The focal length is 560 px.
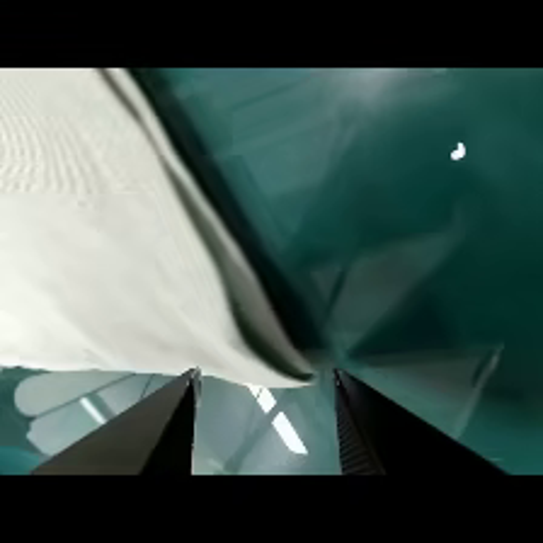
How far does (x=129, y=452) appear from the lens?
111 millimetres

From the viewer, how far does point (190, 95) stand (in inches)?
5.97

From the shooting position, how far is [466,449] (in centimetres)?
11.7

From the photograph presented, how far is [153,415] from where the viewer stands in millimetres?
130

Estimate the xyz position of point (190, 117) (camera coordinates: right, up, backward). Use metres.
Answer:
(-0.013, 0.052, -0.155)

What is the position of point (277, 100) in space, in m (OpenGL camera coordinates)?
(0.011, 0.051, -0.140)

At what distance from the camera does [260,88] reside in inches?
5.54

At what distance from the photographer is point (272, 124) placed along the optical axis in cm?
14.4

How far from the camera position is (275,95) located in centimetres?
13.9

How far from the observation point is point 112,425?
12.3 centimetres

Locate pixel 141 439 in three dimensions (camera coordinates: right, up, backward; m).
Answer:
(-0.020, -0.029, -0.116)

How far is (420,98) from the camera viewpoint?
123 mm

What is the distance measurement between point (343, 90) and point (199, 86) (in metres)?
0.040
